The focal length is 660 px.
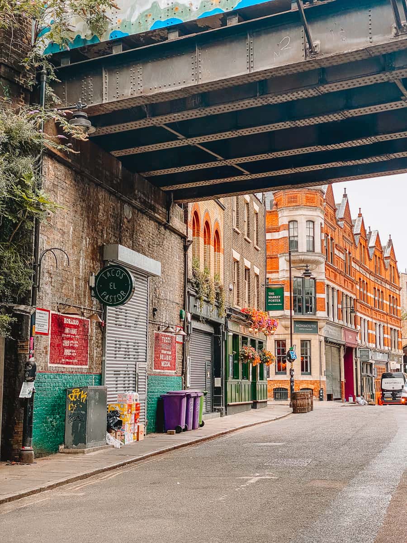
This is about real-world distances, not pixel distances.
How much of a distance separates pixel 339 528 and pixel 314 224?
42458mm

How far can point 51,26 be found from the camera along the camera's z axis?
13.8 metres

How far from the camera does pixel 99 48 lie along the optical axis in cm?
1401

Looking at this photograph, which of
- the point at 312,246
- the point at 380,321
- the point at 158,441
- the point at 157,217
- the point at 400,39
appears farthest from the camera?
the point at 380,321

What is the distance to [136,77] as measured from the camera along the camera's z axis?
14.1 metres

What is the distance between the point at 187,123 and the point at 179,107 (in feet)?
4.89

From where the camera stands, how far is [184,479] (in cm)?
1047

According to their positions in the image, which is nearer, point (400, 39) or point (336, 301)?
point (400, 39)

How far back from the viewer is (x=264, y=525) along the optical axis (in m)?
7.00

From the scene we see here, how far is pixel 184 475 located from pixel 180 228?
12.0m

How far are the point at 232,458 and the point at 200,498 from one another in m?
4.59

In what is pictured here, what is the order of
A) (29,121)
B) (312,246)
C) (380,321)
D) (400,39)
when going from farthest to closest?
(380,321) → (312,246) → (29,121) → (400,39)

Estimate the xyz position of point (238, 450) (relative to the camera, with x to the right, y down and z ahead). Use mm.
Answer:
(793, 3996, 14641)

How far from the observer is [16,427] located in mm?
12836

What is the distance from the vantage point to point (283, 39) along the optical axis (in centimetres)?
1261

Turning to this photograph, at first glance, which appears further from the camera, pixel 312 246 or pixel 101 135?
pixel 312 246

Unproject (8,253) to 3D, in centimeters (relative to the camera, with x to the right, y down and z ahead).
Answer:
(-367, -35, 1234)

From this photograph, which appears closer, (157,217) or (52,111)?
(52,111)

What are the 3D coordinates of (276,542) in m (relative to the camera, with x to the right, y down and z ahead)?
(0.69, 2.58, 6.23)

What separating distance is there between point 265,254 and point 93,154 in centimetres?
2006

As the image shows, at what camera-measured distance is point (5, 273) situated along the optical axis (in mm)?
12398

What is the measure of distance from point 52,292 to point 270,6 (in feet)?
23.9

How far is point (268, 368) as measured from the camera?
4309 cm
